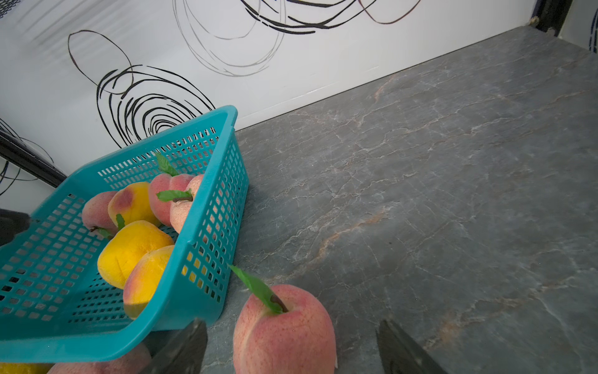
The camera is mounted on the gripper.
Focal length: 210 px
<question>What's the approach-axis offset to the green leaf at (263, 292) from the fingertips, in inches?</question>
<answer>1.4 in</answer>
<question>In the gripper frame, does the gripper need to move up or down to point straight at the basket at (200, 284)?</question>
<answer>down</answer>
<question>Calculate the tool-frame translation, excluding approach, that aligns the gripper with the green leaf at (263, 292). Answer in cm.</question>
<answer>2.1 cm to the left, then 3.8 cm down</answer>
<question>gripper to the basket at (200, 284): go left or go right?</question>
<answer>left</answer>
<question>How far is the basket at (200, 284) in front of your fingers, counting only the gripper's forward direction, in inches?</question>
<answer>2.5 in</answer>
